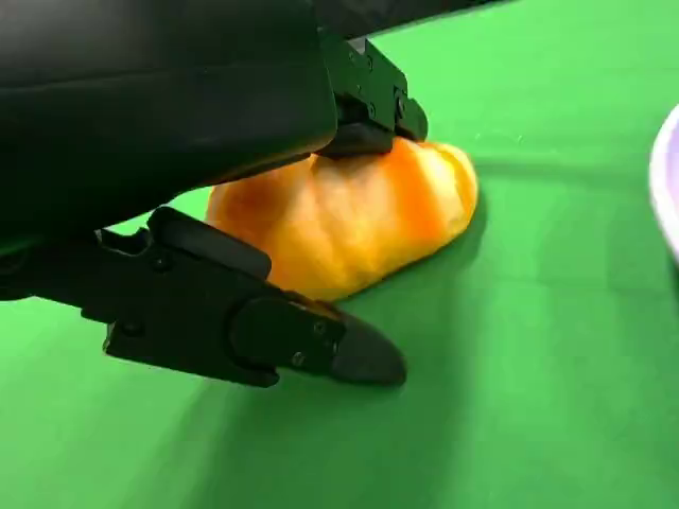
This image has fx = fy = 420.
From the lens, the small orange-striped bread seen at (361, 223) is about 13 cm away.
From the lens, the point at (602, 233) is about 13 cm away.
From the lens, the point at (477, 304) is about 13 cm away.
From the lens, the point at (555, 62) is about 23 cm away.
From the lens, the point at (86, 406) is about 17 cm away.
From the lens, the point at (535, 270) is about 13 cm away.
